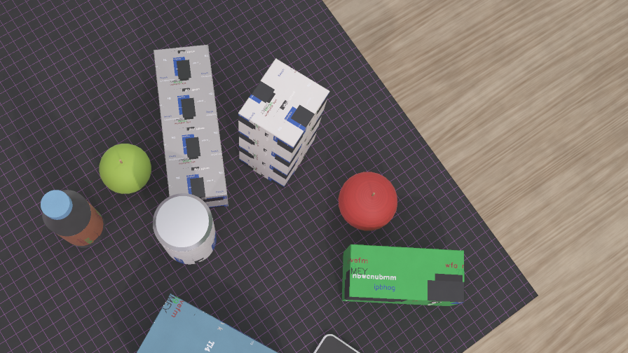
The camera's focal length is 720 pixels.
Q: From where this photo was taken, how far away is the bottle at (x=72, y=218)? (Unit: centimeters)
A: 78 cm
Q: How far does point (x=607, y=255) lie from the point of view of this shot? (Unit: centimeters)
A: 171 cm
Q: What's the distance from my viewpoint to point (x=355, y=272)? (Unit: centimeters)
A: 85 cm
Q: Distance of point (x=180, y=129) from the lens? (Unit: centimeters)
A: 87 cm
